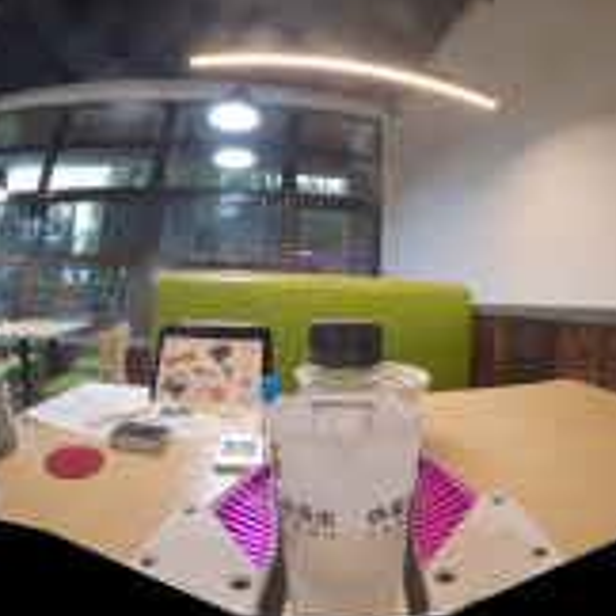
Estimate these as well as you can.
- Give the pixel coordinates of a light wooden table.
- (583,454)
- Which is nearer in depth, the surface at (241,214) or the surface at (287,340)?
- The surface at (287,340), by the look of it.
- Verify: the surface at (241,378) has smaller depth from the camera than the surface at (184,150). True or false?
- True.
